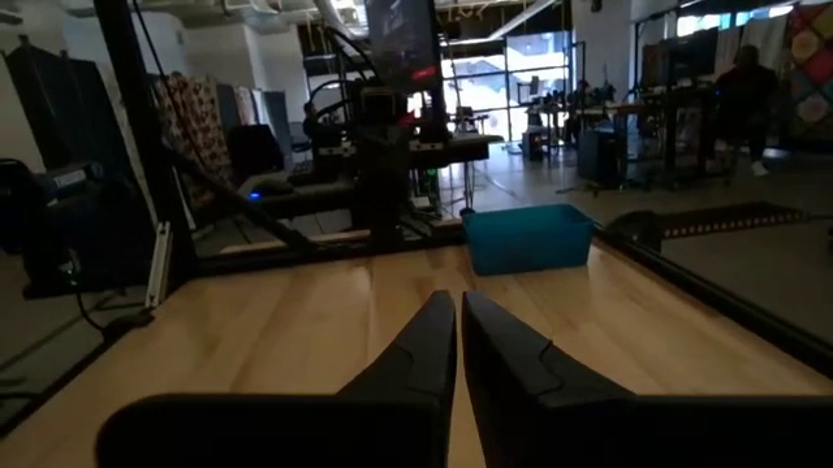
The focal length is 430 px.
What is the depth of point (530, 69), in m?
4.820
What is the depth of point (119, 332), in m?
0.573
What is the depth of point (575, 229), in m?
0.601
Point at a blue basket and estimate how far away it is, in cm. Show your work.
Pixel: (527, 239)
Endpoints: (468, 246), (592, 232)
Size in pixels = √((592 − 468)² + (246 − 232)²) = 125 px
True size ≈ 17.7 cm
Distance = focal length × true size / size in pixels = 430 × 17.7 / 125 = 60.9 cm
